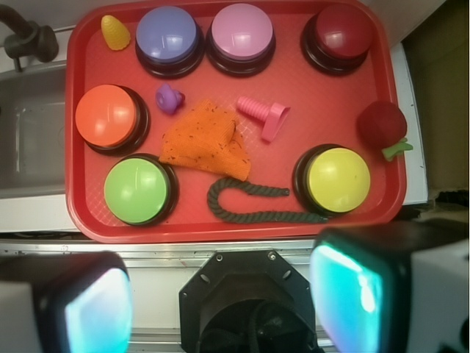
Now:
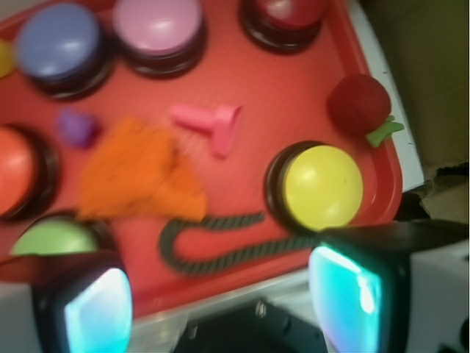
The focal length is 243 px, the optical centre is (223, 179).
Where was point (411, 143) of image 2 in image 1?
[423, 166]
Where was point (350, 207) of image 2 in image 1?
[356, 198]
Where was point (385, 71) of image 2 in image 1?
[413, 104]
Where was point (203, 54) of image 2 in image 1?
[268, 63]
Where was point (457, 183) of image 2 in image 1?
[456, 210]
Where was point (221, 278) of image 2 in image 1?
[247, 229]
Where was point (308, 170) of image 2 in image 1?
[329, 165]
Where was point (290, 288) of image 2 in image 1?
[296, 251]
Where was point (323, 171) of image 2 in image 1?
[340, 166]
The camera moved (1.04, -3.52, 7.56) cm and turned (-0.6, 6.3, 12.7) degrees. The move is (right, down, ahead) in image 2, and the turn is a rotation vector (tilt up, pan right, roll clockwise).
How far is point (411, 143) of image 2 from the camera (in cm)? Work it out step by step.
Match in image 1: (423, 166)
Lens distortion: too large to triangulate
Depth by eye ~ 26.5 cm
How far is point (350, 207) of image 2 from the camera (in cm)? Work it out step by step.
Match in image 1: (356, 198)
Lens distortion: small
Without the rotation = (356, 198) rotated by (0.6, -6.3, -12.7) degrees = (324, 169)
Shift in y = 169 - 207 = -38 px
Pixels from centre = 169 - 179 = -10 px
Depth = (focal length * move down - pixels from centre * move ahead) / shift = (243 * (-3.52) - (-10) * 7.56) / (-38) = (-855.36 - (-75.6)) / (-38) = -779.76 / (-38) = 20.5 cm
